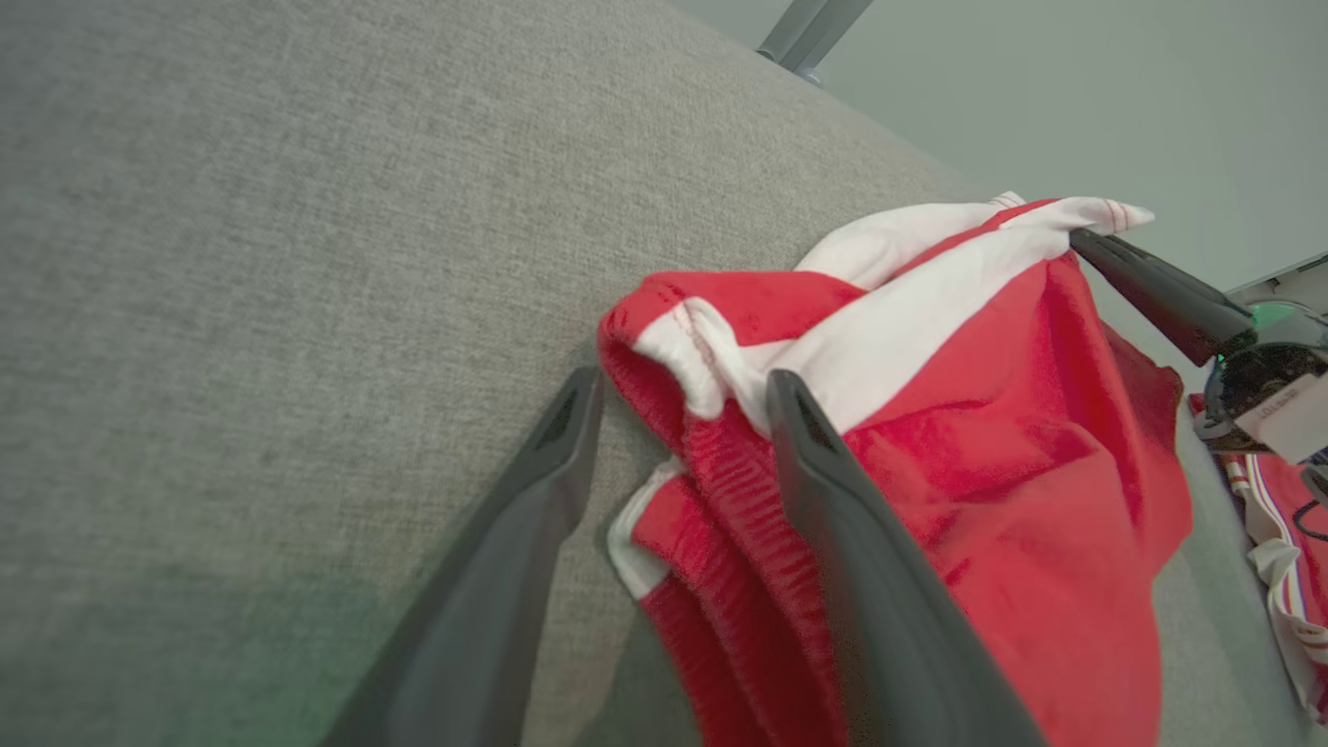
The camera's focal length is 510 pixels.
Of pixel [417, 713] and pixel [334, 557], pixel [334, 557] is lower.
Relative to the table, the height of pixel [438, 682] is 3.7 centimetres.
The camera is 10.2 centimetres above the table.
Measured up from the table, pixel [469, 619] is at 3.4 centimetres.
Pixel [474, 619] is 3.4 centimetres above the table.
